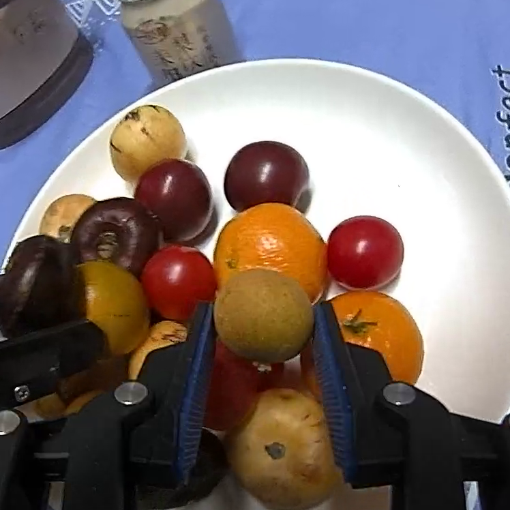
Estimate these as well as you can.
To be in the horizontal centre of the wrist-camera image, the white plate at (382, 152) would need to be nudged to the left.
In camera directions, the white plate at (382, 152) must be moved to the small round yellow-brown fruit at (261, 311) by 2.4 inches to the left, 2.2 inches down and 3.9 inches back.
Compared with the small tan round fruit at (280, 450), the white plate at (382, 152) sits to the right in the photo.
